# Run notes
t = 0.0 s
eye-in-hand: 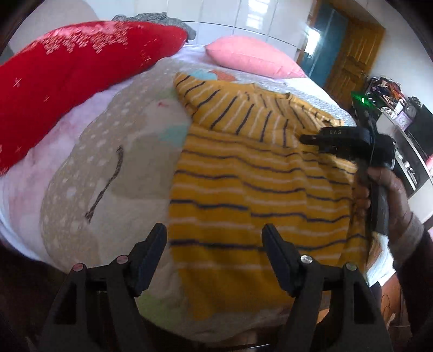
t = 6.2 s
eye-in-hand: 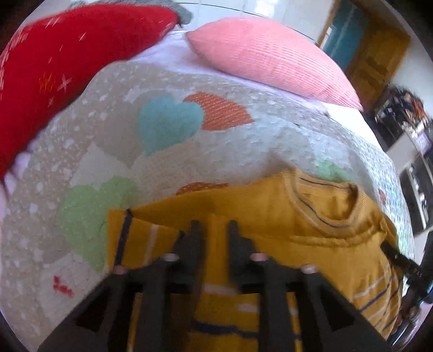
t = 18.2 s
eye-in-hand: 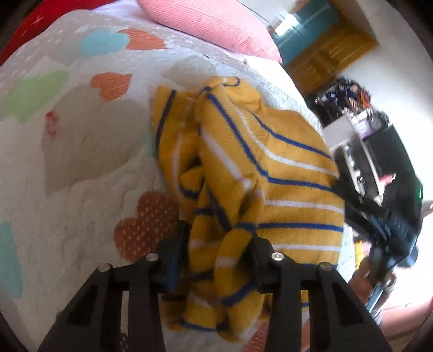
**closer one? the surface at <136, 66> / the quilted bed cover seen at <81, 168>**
The quilted bed cover seen at <81, 168> sits closer.

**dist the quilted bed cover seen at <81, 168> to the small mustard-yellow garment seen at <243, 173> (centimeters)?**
Looks like 12.1 cm.

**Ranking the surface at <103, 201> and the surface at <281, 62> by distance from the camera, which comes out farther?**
The farther one is the surface at <281, 62>.

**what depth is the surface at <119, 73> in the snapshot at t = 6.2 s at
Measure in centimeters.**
About 22.3 cm.

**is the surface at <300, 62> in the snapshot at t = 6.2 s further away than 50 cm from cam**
No.

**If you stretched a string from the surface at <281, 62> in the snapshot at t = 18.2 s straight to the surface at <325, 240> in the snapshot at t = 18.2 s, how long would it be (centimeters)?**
I get 46.5 cm.

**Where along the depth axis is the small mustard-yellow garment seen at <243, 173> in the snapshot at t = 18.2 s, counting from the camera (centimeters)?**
Maybe 10.7 cm.

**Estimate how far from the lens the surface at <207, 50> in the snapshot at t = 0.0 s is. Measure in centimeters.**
Somewhere near 47.0 cm.

